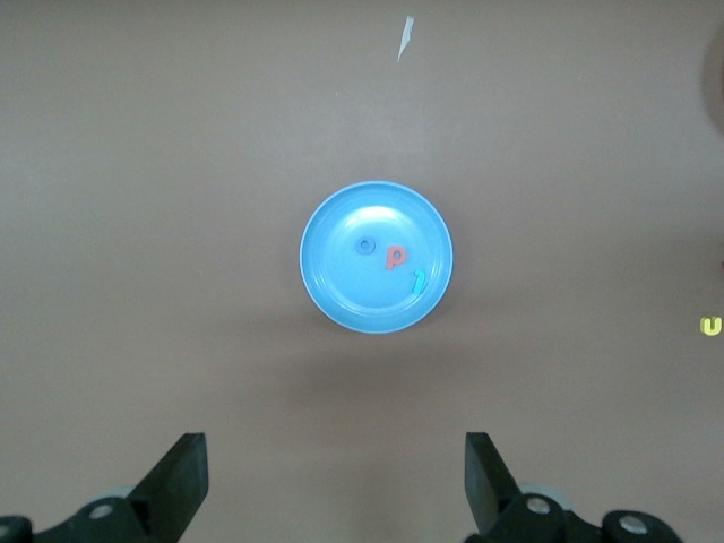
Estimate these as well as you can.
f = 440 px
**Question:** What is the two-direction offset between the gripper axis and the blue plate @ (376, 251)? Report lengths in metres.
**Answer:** It's 0.024 metres to the right and 0.058 metres up.

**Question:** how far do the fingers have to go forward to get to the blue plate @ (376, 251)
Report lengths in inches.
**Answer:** The blue plate @ (376, 251): 16.7 inches.

